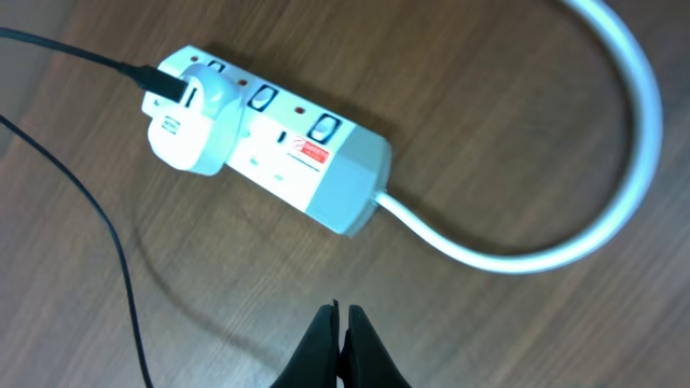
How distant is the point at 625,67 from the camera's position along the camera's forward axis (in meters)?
0.186

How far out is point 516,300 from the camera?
194 mm

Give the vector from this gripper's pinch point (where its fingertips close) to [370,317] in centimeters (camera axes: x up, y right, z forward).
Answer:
(-4.4, 1.8, 12.8)

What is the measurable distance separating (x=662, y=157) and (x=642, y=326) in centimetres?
8.6

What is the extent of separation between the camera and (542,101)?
200 mm

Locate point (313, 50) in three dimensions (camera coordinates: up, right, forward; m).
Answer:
(0.107, -0.021, 0.259)

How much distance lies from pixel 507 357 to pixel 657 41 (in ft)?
0.616

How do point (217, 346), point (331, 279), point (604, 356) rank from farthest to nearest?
point (217, 346)
point (331, 279)
point (604, 356)

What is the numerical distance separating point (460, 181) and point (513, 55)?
3.23 inches

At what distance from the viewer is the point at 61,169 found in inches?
13.63

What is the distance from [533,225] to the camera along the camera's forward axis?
195 mm

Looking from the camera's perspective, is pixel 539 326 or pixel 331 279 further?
pixel 331 279

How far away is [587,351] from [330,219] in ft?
0.505

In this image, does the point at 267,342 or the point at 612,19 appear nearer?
the point at 612,19

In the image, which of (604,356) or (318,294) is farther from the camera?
(318,294)

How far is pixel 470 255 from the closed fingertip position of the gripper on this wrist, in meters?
0.124

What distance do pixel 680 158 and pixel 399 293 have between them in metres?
0.163

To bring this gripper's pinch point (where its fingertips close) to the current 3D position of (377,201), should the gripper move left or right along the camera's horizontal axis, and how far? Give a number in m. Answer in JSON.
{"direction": "right", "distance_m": 0.023}

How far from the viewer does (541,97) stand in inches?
7.91

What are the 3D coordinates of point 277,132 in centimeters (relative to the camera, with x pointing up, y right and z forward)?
(4.1, -4.3, 23.3)

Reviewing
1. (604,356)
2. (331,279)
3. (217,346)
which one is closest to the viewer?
(604,356)

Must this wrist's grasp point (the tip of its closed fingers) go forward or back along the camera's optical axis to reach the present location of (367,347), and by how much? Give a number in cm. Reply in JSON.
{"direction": "back", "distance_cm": 2.7}

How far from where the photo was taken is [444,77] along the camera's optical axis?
222mm

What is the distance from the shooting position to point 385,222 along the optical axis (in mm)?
226

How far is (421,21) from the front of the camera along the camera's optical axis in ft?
0.761

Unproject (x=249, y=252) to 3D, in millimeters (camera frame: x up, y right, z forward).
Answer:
(-44, -68, 259)

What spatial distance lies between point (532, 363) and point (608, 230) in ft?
0.269
